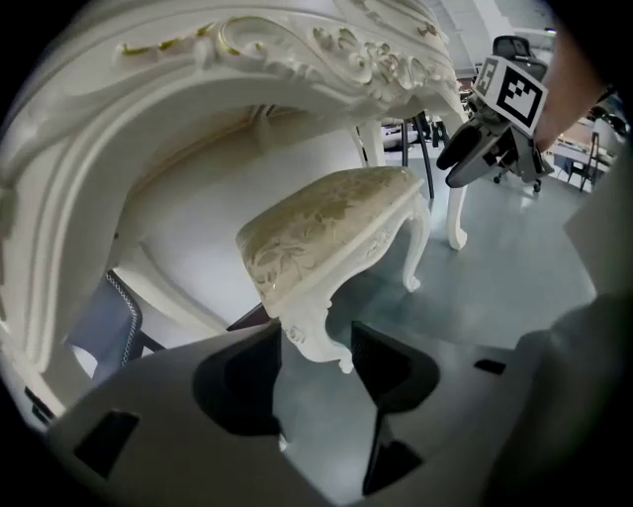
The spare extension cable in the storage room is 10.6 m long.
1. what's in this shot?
A carved white table with a matching cushioned stool by it, seen from a gripper camera, with another gripper carrying a black-and-white marker at the upper right.
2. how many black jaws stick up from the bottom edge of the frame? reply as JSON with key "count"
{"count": 2}
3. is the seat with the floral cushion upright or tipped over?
It's upright.
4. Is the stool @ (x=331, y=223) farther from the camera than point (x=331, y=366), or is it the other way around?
Point (x=331, y=366).
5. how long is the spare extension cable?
The spare extension cable is 10.6 m long.
